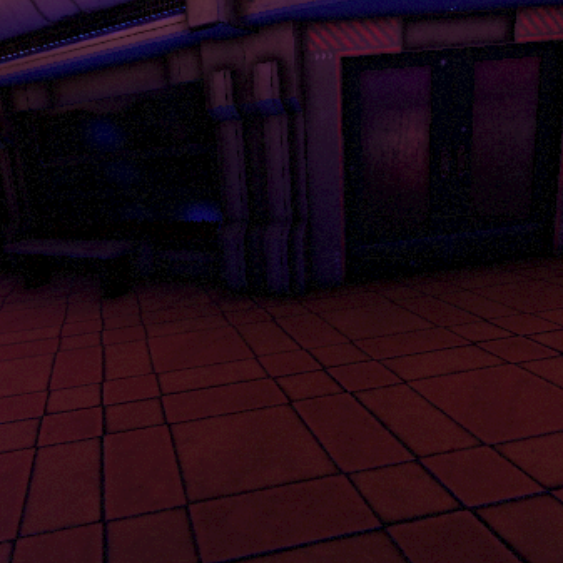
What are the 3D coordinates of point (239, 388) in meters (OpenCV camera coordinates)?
(-0.35, 0.83, 4.09)

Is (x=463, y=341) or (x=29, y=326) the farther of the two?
(x=29, y=326)

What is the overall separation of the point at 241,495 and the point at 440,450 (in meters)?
1.20

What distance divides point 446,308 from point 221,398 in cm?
279

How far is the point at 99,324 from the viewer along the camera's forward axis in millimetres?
5678

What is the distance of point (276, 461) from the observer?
3155mm

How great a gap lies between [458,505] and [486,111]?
5366mm

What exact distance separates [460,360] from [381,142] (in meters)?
3.06

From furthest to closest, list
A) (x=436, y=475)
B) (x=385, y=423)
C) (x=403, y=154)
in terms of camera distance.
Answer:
(x=403, y=154), (x=385, y=423), (x=436, y=475)

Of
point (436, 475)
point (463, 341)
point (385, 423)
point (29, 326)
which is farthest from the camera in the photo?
point (29, 326)

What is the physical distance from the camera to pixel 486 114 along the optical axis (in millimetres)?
6884

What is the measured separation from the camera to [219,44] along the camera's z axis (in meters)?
6.01

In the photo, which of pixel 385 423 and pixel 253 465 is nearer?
pixel 253 465

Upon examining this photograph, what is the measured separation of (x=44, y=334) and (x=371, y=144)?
4.32 m

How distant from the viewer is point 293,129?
239 inches

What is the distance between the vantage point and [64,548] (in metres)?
2.46

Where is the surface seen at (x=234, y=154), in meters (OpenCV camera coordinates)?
(-0.60, -1.49, 6.34)

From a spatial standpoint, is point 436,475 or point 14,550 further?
point 436,475

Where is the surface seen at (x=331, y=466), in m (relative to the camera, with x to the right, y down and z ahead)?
(0.26, 1.06, 3.11)

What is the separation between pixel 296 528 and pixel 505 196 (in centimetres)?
579

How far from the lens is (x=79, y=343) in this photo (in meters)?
5.15

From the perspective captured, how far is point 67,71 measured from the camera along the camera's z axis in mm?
7040

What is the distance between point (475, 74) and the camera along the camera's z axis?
6.71 metres
